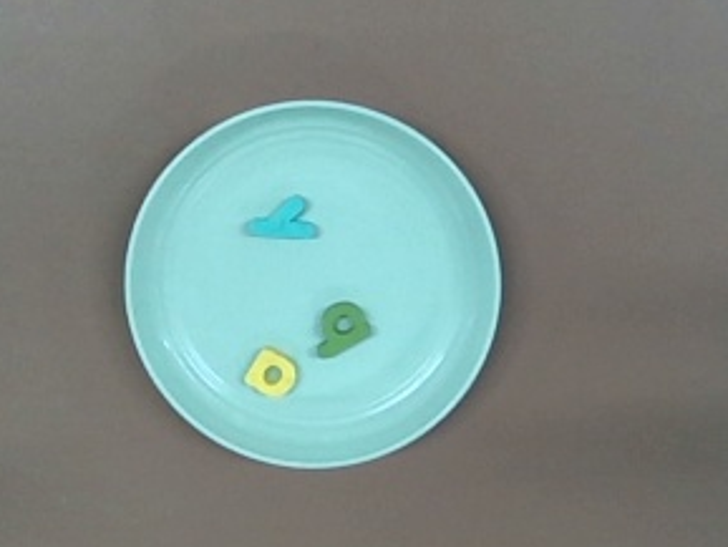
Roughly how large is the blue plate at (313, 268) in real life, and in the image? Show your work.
Physical size ≈ 19.7 cm
Opposite edges: (127, 284), (500, 284)
Size in the image = 500 - 127 = 373 px
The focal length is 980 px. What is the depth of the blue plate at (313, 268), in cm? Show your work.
Depth = focal length · physical size / size in the image = 980 · 19.7 / 373 = 51.8 cm
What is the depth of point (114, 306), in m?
0.544
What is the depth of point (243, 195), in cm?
52.3
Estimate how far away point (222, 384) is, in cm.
54.4
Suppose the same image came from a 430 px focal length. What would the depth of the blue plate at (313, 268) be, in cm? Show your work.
Depth = focal length · physical size / size in the image = 430 · 19.7 / 373 = 22.7 cm
